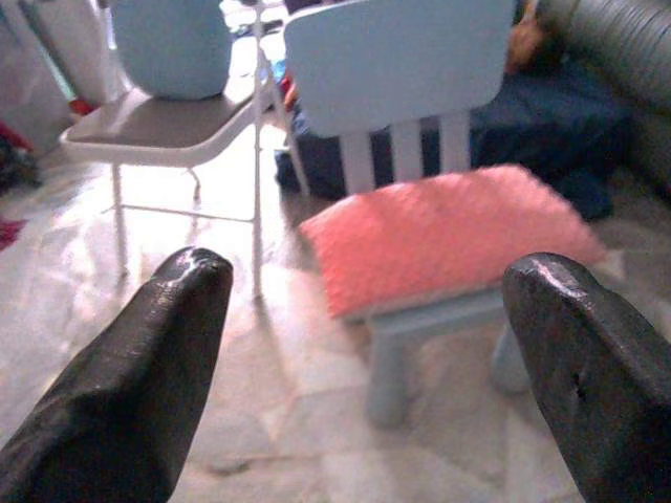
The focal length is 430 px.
lens-to-glossy stone floor at [262, 420] distance:
850mm
depth order pixel [293, 285] vs pixel [356, 81] - farther:
pixel [293, 285]
measured depth of pixel [19, 389]:
949mm
farther from lens, pixel [57, 308] or pixel [442, 110]:
pixel [57, 308]
pixel [410, 485] depth:
753mm
